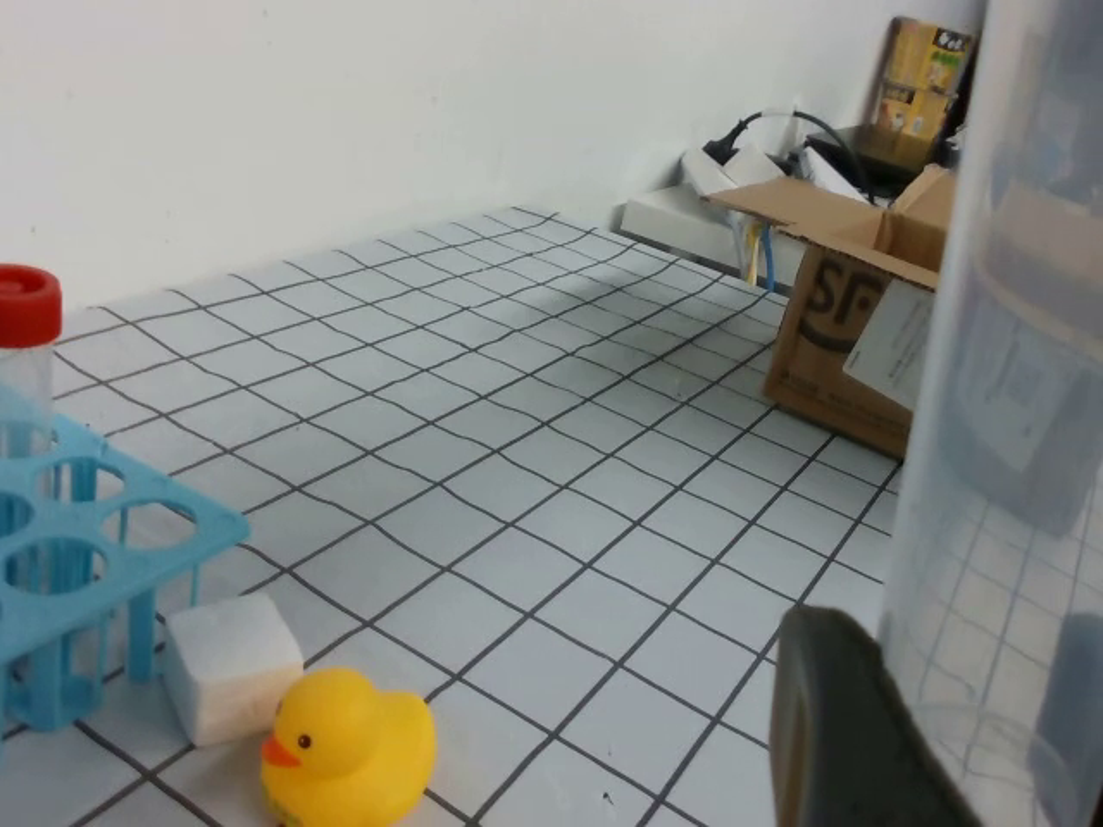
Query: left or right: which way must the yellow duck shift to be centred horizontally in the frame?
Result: Right.
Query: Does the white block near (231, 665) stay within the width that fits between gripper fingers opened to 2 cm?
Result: No.
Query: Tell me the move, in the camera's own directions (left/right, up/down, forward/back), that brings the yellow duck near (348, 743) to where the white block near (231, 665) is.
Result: 3.9 cm to the left, then 1.5 cm up, then 2.5 cm forward.
